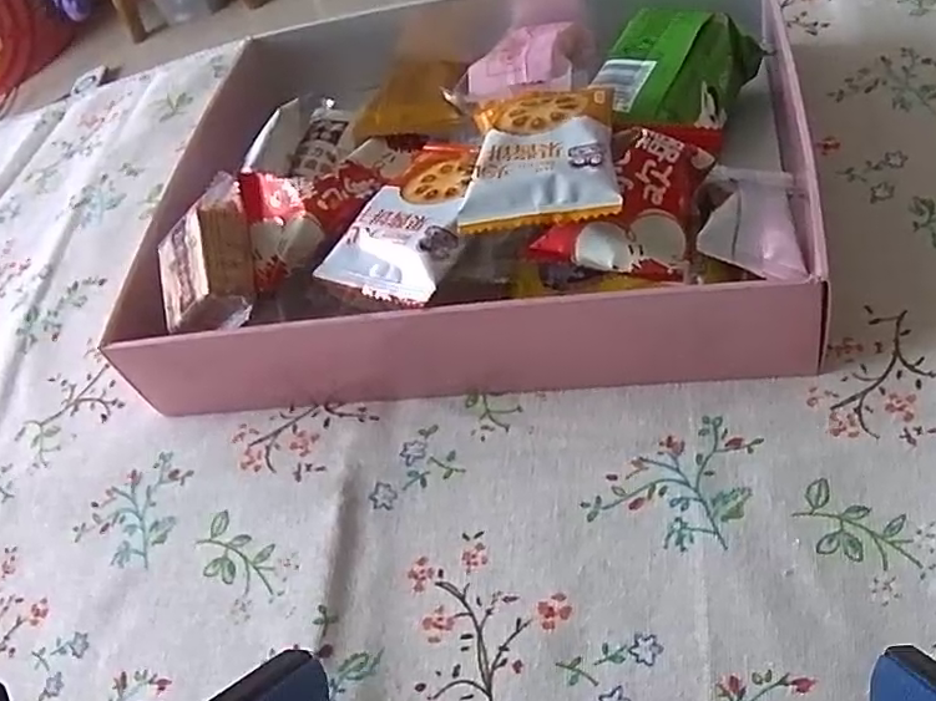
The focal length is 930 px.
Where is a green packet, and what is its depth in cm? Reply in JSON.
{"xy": [672, 74], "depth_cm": 32.2}
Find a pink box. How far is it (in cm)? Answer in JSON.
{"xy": [678, 333], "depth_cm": 27.8}
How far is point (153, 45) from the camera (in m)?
1.21
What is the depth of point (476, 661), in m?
0.26
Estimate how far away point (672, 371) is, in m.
0.29
